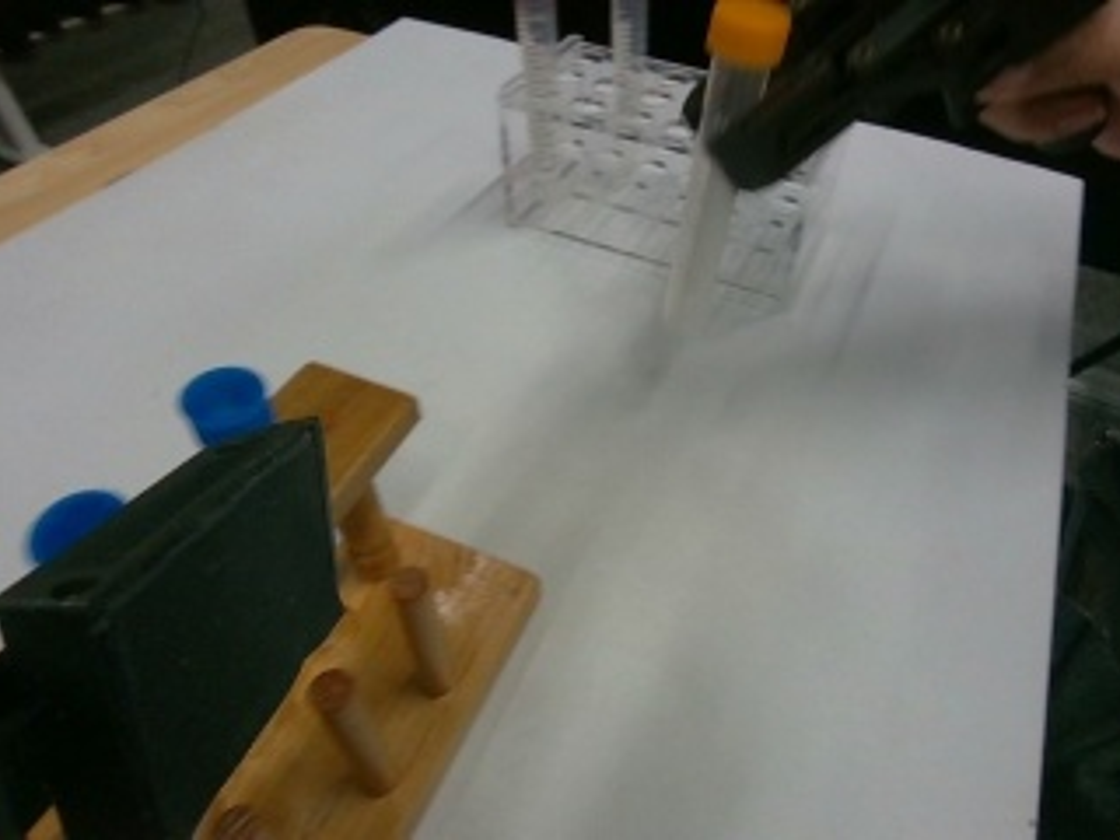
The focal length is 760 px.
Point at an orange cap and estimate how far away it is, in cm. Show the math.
Position in the image: (757, 43)
Edges: (708, 35), (785, 35)
Apparent size = 785 - 708 = 77 px
Actual size ≈ 2.0 cm
Distance = focal length · actual size / apparent size = 760 · 2.0 / 77 = 19.7 cm
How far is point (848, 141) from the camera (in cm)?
48.6
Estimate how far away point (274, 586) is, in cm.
7.4
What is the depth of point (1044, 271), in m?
0.40
